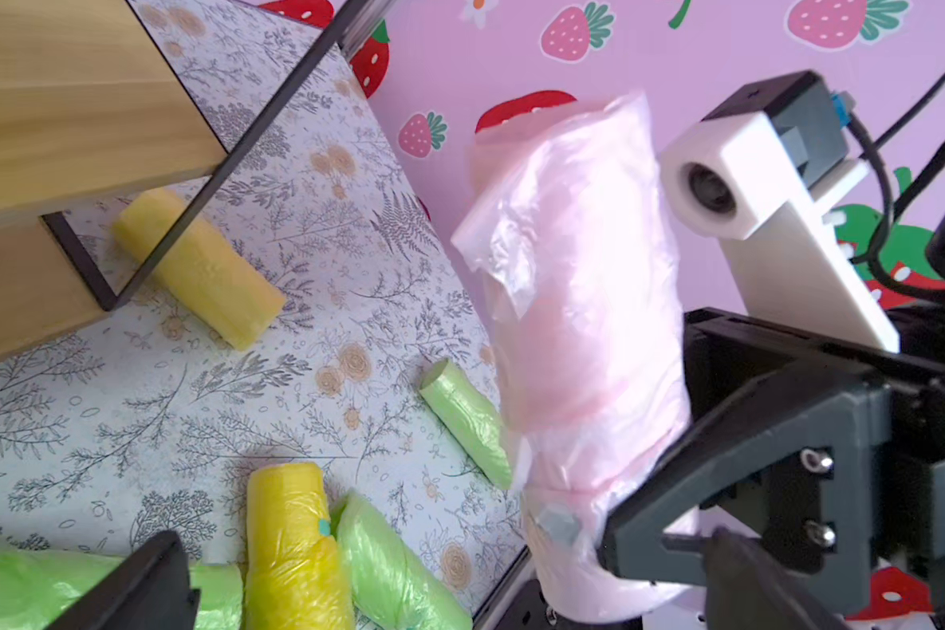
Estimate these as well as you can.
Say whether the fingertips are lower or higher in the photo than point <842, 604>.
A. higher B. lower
A
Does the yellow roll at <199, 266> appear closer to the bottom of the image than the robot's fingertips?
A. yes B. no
B
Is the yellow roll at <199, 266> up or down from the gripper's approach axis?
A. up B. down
B
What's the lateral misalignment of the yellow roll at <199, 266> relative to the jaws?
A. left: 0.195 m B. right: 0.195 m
A
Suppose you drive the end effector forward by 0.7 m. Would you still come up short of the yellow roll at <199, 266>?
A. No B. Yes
A
